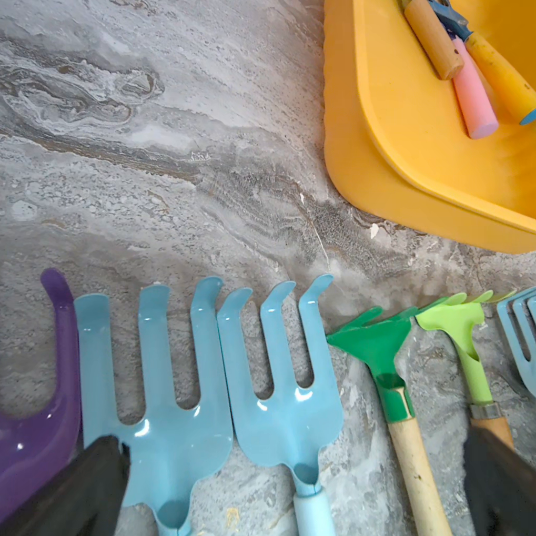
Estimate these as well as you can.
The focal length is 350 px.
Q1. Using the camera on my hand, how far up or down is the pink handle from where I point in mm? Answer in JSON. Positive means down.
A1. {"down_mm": -48}

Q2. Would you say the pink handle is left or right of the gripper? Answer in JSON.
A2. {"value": "right"}

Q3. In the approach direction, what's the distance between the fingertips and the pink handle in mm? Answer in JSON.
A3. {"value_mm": 293}

